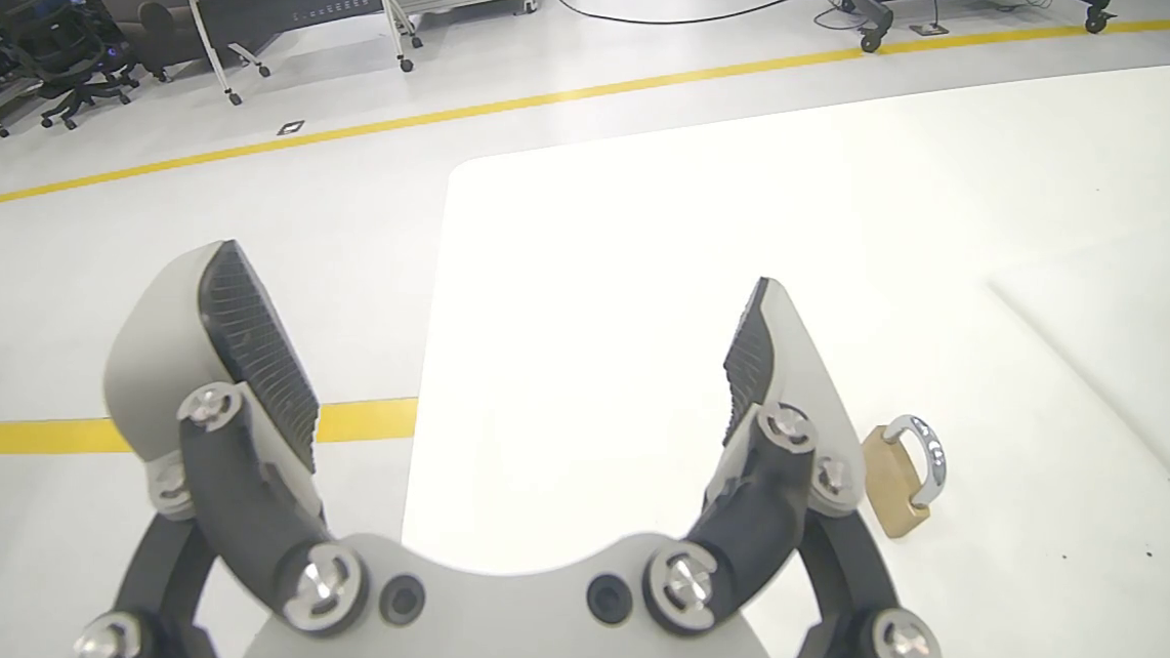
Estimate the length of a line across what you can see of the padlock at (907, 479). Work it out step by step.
True size ≈ 4.4 cm
Endpoints: (884, 425), (925, 519)
Size in pixels = √((925 − 884)² + (519 − 425)²) = 103 px
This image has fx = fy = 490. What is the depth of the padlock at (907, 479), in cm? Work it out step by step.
Distance from the camera = focal length × true size ÷ size in pixels = 490 × 4.4 ÷ 103 = 20.9 cm
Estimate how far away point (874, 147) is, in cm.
43.0
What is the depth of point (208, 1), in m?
2.681
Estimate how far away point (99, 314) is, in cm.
167.9
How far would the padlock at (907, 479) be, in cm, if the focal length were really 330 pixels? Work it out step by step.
Distance from the camera = focal length × true size ÷ size in pixels = 330 × 4.4 ÷ 103 = 14.1 cm
